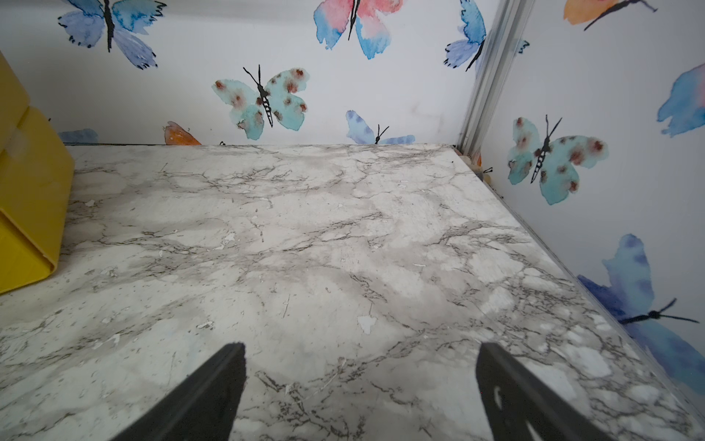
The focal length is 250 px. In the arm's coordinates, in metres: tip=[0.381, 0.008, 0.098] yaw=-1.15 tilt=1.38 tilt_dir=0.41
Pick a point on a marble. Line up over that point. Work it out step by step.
Marble: pixel (353, 259)
Going straight down, the gripper lands at: (345, 432)
Error right in the picture: about 0.003 m
Error up in the picture: about 0.128 m
Picture right, in the arm's axes = (cos(yaw), sin(yaw)) = (cos(-1.15), sin(-1.15)) = (0.408, -0.913)
Picture up, in the arm's axes = (-sin(yaw), cos(yaw)) = (0.913, 0.408)
Move = error right * picture right + error up * picture up = 0.003 * (0.408, -0.913) + 0.128 * (0.913, 0.408) = (0.118, 0.049) m
New position = tip + move = (0.381, 0.008) + (0.118, 0.049) = (0.499, 0.057) m
Length of the move = sqrt(0.118^2 + 0.049^2) = 0.128 m
Already lined up (within 0.02 m)? 0.128 >= 0.02, so no
